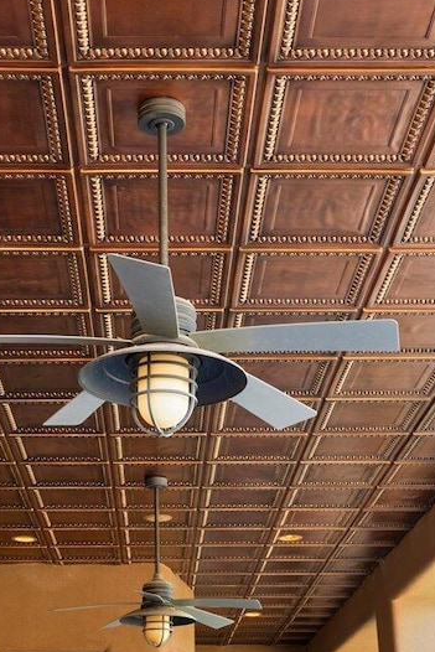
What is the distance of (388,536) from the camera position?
7472mm

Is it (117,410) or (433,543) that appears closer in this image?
(117,410)

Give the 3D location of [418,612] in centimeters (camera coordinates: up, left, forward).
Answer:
(-206, -143, 768)

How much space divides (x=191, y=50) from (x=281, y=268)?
50.3 inches

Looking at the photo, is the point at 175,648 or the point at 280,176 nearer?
the point at 280,176

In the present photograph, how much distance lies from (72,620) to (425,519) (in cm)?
287

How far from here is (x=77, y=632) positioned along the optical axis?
7994 millimetres

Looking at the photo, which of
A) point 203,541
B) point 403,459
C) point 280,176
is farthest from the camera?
point 203,541

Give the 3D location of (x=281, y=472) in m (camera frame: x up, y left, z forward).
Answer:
(-0.84, -0.37, 6.07)

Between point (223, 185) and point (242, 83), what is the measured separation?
0.53m

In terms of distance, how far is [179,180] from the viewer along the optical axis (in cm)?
339

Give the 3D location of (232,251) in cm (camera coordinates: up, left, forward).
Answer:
(27, -5, 380)

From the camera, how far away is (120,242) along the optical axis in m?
3.73

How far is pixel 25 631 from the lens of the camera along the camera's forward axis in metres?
7.97

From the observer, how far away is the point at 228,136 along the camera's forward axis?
318 cm

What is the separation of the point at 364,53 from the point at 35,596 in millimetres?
6211

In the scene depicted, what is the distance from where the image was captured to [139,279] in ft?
7.67

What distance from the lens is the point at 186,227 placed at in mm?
3655

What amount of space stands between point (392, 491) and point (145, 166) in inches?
148

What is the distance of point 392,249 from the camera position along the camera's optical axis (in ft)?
12.6

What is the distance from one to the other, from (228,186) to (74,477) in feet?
10.2

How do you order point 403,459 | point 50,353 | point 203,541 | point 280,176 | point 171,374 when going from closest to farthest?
point 171,374, point 280,176, point 50,353, point 403,459, point 203,541
